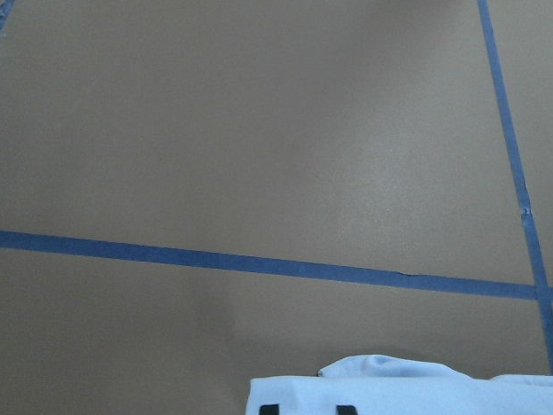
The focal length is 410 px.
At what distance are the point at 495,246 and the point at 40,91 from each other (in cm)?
33.5

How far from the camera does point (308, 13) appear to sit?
35.3 centimetres

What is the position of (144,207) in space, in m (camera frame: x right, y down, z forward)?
(-0.084, 0.000, 0.263)

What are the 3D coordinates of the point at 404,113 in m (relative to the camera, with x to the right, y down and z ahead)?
(0.101, -0.075, 0.325)

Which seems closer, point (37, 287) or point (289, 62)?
point (37, 287)

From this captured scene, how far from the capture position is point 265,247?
26.4cm

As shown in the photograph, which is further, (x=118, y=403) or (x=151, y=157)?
(x=151, y=157)

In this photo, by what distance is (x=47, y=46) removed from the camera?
11.84 inches

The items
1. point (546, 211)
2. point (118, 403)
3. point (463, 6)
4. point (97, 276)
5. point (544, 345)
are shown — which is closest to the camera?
point (118, 403)

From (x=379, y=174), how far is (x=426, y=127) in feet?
0.205

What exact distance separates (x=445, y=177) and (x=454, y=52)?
0.130 m

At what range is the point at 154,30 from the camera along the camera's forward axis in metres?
0.321

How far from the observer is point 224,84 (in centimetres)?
31.0

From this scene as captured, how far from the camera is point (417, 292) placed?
0.875 ft

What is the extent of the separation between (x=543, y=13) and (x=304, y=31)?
0.820 feet

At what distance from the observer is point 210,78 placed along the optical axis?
1.020 ft

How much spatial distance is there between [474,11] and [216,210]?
31.6cm

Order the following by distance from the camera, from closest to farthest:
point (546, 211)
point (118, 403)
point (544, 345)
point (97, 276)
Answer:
point (118, 403) → point (97, 276) → point (544, 345) → point (546, 211)

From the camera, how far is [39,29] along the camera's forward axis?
306 millimetres

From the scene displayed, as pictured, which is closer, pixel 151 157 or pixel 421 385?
pixel 421 385

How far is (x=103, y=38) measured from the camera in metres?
0.311

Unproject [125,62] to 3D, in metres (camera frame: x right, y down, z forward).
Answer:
(-0.112, -0.107, 0.305)

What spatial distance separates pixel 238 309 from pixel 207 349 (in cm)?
2.9
